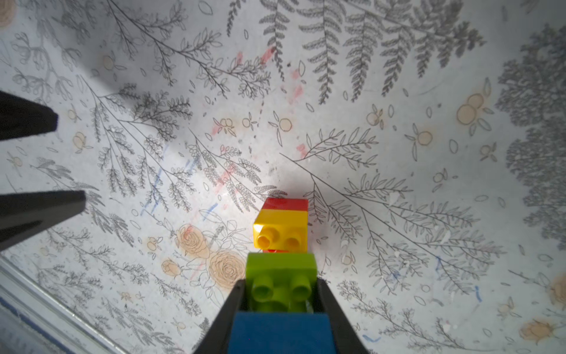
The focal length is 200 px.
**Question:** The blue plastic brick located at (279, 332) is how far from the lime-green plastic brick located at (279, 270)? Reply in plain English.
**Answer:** The estimated distance from the blue plastic brick located at (279, 332) to the lime-green plastic brick located at (279, 270) is 0.024 m.

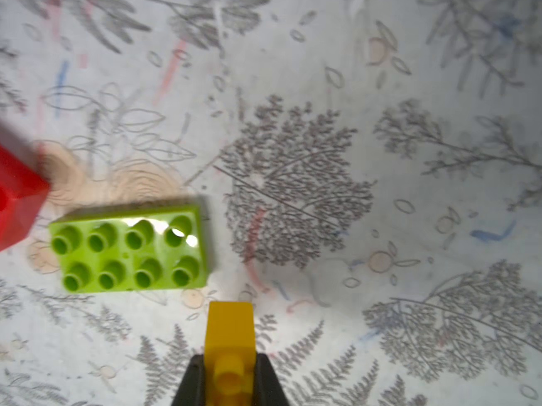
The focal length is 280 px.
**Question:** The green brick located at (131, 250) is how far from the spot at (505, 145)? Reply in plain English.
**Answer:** The estimated distance from the green brick located at (131, 250) to the spot at (505, 145) is 0.140 m.

